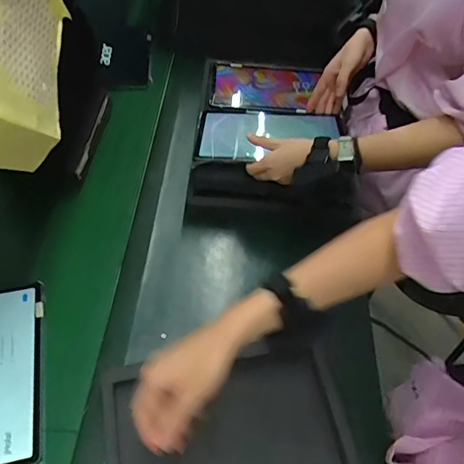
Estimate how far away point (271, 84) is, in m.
0.915
